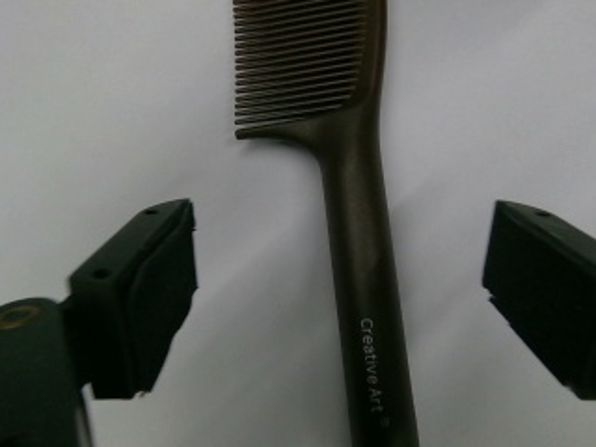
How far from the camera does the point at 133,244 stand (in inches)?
3.04

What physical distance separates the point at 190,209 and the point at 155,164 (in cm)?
5.1

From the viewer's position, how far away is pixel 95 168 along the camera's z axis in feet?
0.463

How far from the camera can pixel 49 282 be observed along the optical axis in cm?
13.9

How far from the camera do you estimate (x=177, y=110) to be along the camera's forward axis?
14.0 centimetres

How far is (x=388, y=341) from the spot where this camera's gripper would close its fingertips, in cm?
3.4

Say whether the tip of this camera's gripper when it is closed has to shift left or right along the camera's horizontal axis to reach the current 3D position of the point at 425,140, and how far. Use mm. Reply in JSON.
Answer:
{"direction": "right", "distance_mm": 28}

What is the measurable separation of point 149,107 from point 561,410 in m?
0.167

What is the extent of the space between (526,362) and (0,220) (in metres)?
0.181

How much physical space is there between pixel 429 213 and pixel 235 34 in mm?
89

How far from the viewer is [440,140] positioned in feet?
0.434

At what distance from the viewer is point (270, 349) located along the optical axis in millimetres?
131

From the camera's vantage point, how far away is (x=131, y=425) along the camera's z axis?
0.133 m

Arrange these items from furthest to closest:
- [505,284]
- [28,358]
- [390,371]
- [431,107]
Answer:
[431,107] > [390,371] > [505,284] > [28,358]

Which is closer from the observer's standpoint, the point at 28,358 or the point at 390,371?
the point at 28,358

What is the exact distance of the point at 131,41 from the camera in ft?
0.472

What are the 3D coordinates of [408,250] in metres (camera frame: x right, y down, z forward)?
(0.036, 0.009, 0.130)

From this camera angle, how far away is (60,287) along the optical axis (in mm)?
139

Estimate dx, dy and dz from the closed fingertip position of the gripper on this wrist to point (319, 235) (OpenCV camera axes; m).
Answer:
(-0.007, 0.002, 0.022)

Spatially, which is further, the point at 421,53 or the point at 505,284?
the point at 421,53

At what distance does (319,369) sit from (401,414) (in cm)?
2.9

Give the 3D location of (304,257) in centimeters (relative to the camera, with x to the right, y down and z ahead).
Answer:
(0.2, 1.1, 13.3)

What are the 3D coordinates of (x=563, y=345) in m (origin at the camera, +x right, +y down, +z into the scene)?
(0.049, 0.022, 0.072)

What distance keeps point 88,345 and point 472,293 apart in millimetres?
108

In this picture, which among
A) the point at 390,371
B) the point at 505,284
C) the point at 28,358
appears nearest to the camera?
the point at 28,358

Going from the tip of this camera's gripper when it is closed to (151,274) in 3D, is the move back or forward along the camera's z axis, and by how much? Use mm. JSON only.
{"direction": "back", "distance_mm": 35}
